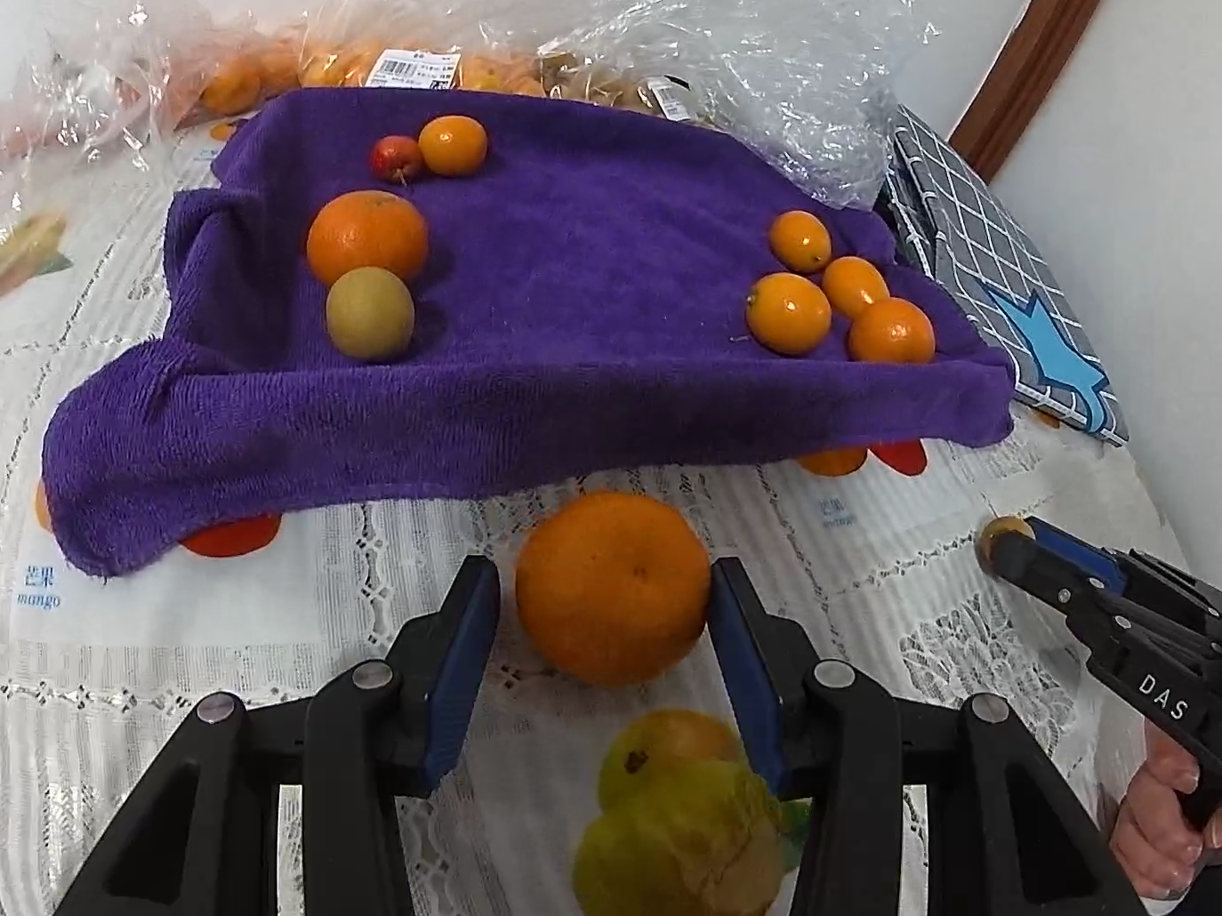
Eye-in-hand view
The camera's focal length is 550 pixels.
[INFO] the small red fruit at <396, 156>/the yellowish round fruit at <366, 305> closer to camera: the yellowish round fruit
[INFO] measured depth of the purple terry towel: 18.7 centimeters
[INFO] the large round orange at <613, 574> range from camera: 10.2 centimeters
